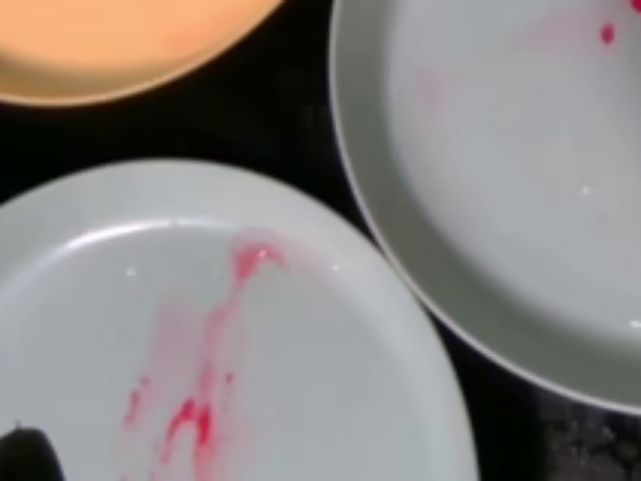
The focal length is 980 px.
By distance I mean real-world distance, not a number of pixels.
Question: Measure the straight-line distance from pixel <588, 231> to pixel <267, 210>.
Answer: Looks like 8.5cm.

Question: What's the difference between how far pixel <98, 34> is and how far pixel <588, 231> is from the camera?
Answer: Approximately 6.4cm.

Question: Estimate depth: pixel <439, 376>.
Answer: Estimated at 24.0cm.

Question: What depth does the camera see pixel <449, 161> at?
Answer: Looks like 25.5cm.

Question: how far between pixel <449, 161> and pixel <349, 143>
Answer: ~2.6cm

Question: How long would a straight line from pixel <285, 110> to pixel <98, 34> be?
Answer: That's roughly 6.4cm.

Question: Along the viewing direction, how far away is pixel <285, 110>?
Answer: The depth is 28.4cm.

